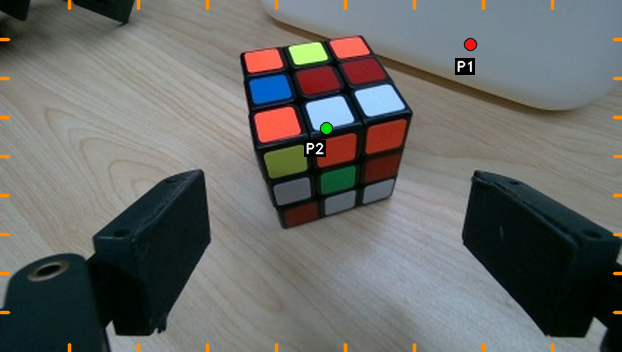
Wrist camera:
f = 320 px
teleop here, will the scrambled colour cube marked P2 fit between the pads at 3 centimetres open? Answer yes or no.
No.
